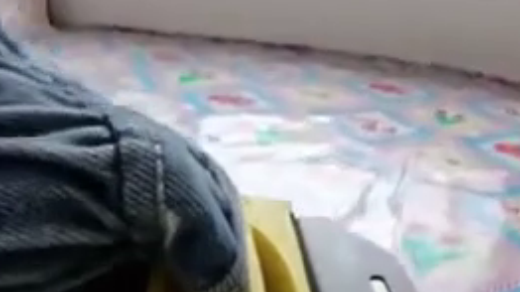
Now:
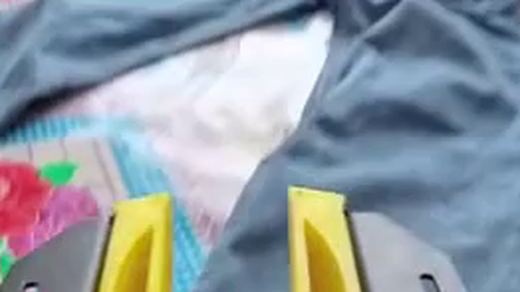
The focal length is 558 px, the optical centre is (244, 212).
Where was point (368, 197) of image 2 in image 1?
out of view
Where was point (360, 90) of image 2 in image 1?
out of view
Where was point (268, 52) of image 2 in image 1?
out of view
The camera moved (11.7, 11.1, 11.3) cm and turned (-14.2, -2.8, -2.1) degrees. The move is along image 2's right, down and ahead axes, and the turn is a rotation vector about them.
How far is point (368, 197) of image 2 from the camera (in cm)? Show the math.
Same point in image 1: out of view, so can't triangulate
Depth ~ 38.7 cm
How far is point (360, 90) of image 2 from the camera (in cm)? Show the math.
Same point in image 1: out of view, so can't triangulate
Depth ~ 47.3 cm
